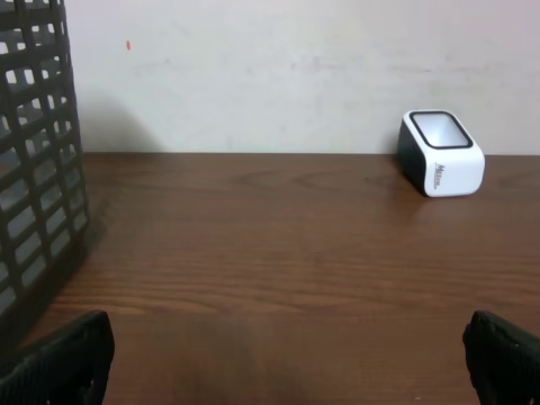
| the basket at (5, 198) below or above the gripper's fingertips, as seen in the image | above |
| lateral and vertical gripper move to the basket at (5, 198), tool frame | 191 mm to the left and 33 mm down |
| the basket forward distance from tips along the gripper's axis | 151 mm |
